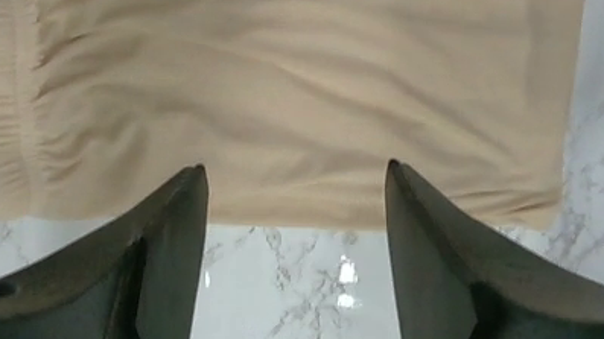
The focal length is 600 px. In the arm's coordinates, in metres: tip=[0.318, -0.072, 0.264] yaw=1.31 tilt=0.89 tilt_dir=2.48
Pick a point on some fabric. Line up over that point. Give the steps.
Fabric: pixel (102, 67)
Spot straight below the gripper: (130, 106)
Gap right in the image ~ -0.016 m
Gap up in the image ~ 0.024 m
Image right, in the arm's axes = (cos(yaw), sin(yaw)) = (cos(1.31), sin(1.31)) = (0.258, 0.966)
Image up, in the arm's axes = (-sin(yaw), cos(yaw)) = (-0.966, 0.258)
Move = gap right * image right + gap up * image up = -0.016 * (0.258, 0.966) + 0.024 * (-0.966, 0.258) = (-0.027, -0.009) m
New position = tip + move = (0.318, -0.072) + (-0.027, -0.009) = (0.291, -0.081) m
Length of the move = sqrt((-0.027)**2 + (-0.009)**2) = 0.028 m
Lined up before moving (within 0.02 m)? 0.028 >= 0.02, so no
